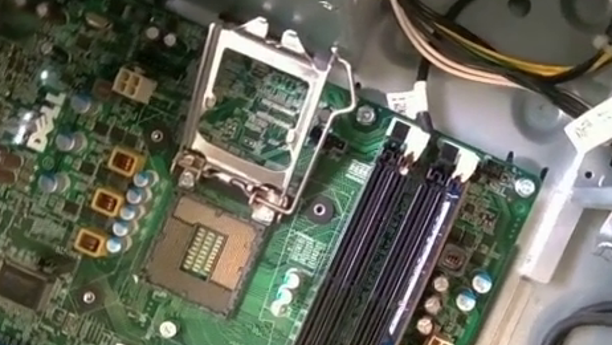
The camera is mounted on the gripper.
Q1. Is the square CPU socket at (205, 250) narrow enough to fit between the fingers when they open to 0.02 metres?
A1. no

Q2. Is the square CPU socket at (205, 250) on the right-hand or left-hand side of the green motherboard at (78, 259) in this picture?
A2. right

